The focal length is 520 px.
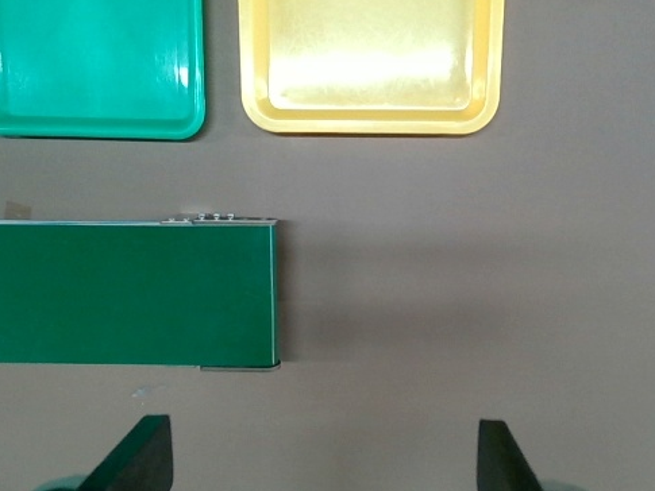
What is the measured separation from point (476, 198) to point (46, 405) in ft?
1.870

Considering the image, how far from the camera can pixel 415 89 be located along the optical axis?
554 mm

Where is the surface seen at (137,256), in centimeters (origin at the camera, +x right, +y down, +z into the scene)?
(-19.1, 1.1, 54.0)

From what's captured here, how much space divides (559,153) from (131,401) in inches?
22.69

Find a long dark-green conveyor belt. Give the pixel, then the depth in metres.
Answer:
(104, 294), 0.549 metres

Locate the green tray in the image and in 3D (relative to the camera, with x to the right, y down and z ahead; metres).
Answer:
(84, 126), at (-0.256, -0.127, 0.568)

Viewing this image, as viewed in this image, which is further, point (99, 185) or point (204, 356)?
point (99, 185)

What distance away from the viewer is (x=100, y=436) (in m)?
0.660

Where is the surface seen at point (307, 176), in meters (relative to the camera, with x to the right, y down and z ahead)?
(-0.022, -0.077, 0.578)

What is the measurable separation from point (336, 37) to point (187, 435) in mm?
497

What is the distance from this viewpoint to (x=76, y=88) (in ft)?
1.904

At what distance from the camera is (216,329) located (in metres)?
0.549

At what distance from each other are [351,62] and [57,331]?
0.417m

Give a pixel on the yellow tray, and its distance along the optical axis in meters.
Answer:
[368, 119], 0.552 meters

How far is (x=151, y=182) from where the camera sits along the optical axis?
59.4cm

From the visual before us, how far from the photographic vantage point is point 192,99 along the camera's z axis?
0.562 m

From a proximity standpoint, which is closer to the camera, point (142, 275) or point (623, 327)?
point (142, 275)

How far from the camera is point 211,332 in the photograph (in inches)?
21.63

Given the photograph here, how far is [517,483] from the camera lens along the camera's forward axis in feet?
0.369

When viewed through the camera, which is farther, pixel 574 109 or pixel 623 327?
pixel 623 327
